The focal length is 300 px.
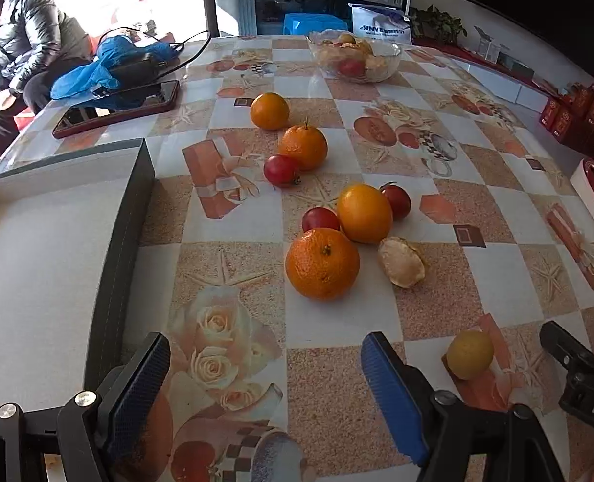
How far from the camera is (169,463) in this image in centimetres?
10.2

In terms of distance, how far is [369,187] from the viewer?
176mm

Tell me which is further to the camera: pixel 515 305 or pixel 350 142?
pixel 350 142

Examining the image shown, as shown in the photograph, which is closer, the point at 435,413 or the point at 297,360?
the point at 435,413

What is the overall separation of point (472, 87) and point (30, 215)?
60.4cm

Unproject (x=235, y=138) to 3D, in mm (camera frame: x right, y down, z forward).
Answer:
(-52, -90, 248)

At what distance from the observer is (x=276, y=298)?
6.31 inches

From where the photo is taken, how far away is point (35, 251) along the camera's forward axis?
0.162m

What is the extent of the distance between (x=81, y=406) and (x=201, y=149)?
219 millimetres

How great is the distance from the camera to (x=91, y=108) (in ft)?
0.937

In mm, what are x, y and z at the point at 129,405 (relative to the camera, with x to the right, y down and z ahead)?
(-46, 46, 66)

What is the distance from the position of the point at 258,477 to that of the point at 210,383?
0.052 metres

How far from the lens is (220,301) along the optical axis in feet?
0.512

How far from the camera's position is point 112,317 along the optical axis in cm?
13.1

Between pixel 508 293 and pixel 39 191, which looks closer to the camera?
pixel 508 293

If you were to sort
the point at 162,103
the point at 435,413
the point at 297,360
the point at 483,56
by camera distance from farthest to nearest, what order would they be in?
the point at 483,56 → the point at 162,103 → the point at 297,360 → the point at 435,413

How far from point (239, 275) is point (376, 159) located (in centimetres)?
15.3

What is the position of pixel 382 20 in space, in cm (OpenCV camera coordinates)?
(49.6, -118.9, 125.5)

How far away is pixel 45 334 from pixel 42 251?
7.1cm

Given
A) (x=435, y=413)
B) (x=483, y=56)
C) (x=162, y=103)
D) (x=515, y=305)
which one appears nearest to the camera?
(x=435, y=413)

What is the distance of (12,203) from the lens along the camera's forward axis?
0.623 ft

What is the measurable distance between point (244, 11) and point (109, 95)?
1.320 metres

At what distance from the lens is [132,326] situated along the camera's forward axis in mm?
142
